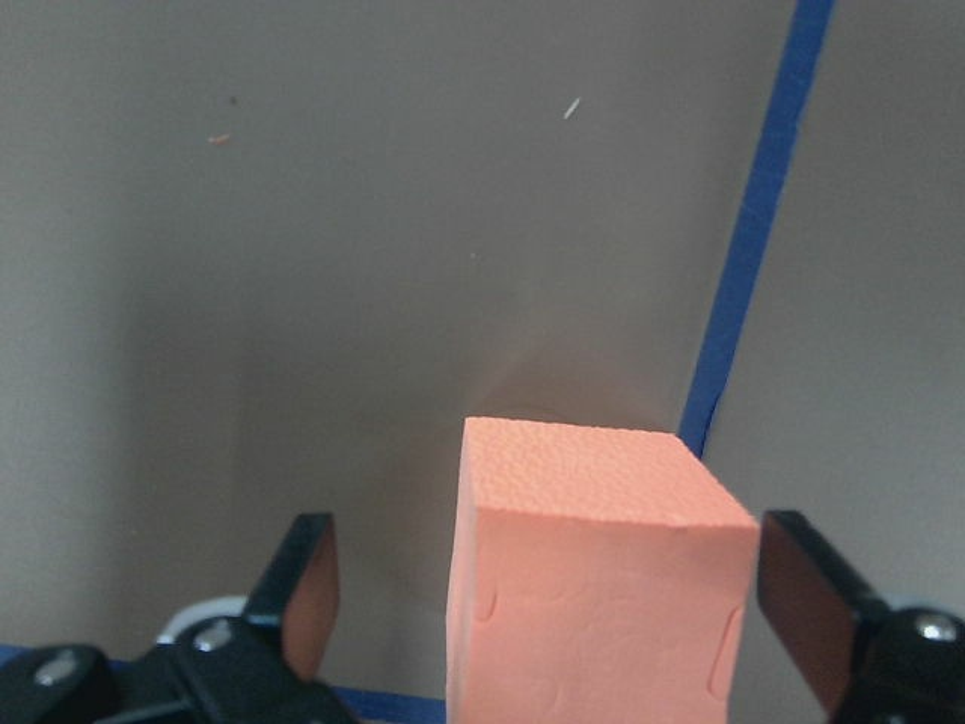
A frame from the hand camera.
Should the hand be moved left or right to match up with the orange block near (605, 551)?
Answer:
right
